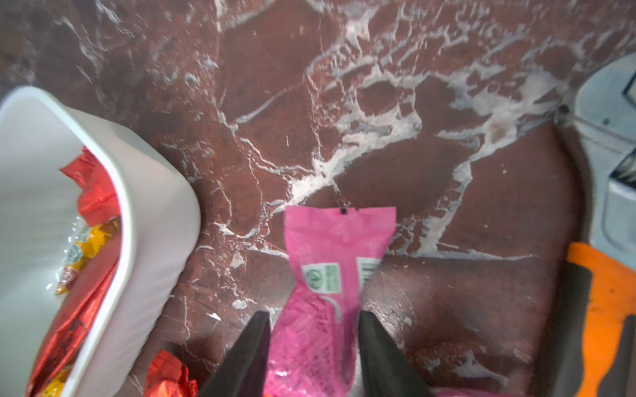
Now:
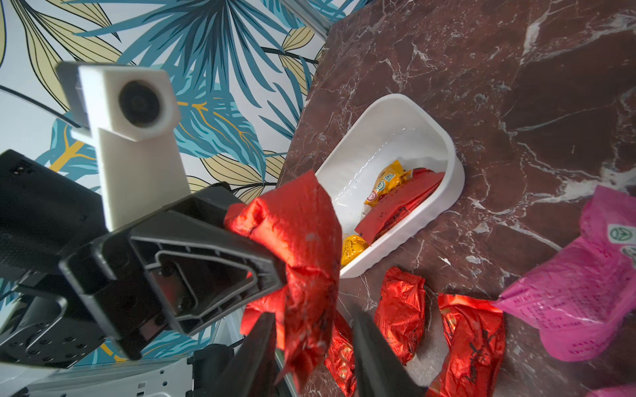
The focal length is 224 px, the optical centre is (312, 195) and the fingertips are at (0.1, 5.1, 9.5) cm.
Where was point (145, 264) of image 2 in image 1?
out of view
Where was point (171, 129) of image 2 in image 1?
out of view
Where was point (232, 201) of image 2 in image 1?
out of view
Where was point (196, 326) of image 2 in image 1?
out of view
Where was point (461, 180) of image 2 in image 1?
[194, 205]
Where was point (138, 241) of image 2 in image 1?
out of view
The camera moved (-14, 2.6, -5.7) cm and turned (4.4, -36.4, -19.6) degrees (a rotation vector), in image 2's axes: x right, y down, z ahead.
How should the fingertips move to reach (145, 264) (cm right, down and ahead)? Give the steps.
Same point in image 1: out of view, so can't triangulate
Estimated depth ≈ 11.2 cm
Right of the camera ≈ -8.3 cm
Down from the camera ≈ 3.2 cm
From the fingertips = (right, down, depth) - fingertips = (-8.3, 3.2, 11.2) - (0.1, 5.1, 9.5) = (-8.4, -1.9, 1.7) cm
Between the fingers? no
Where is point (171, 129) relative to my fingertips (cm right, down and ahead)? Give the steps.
Same point in image 1: out of view, so can't triangulate
Estimated depth ≈ 13.3 cm
Right of the camera ≈ -8.4 cm
Down from the camera ≈ -3.7 cm
From the fingertips = (right, down, depth) - fingertips = (-8.4, -3.7, 13.3) - (0.1, 5.1, 9.5) = (-8.5, -8.8, 3.8) cm
Between the fingers? no
